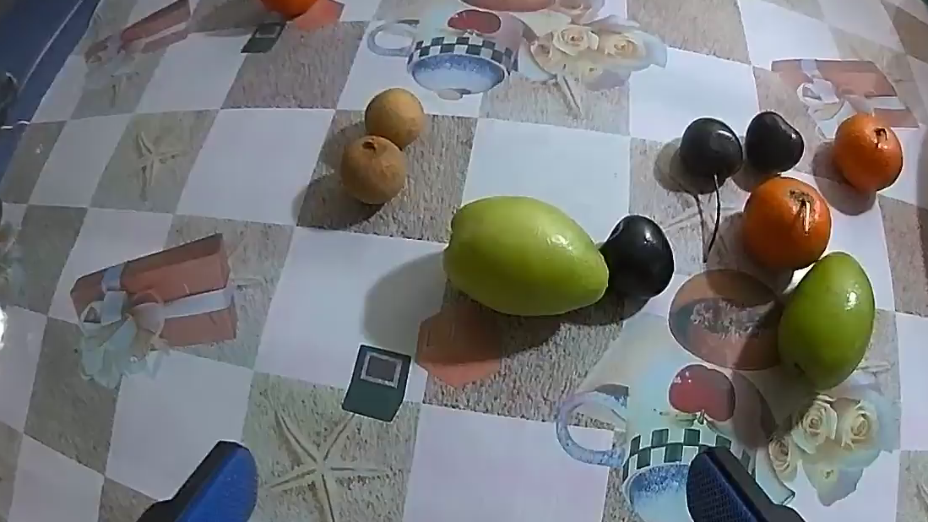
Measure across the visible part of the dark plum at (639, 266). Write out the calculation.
Real size ≈ 3.1 cm
Endpoints: (630, 214), (645, 301)
Apparent size = √((645 - 630)² + (301 - 214)²) = 88 px
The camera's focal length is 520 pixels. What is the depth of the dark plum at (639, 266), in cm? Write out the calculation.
Distance = focal length · real size / apparent size = 520 · 3.1 / 88 = 18.3 cm
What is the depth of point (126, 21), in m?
0.273
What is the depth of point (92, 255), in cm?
20.9
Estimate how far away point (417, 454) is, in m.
0.170
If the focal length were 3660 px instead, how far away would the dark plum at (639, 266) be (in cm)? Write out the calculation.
Distance = focal length · real size / apparent size = 3660 · 3.1 / 88 = 128.9 cm
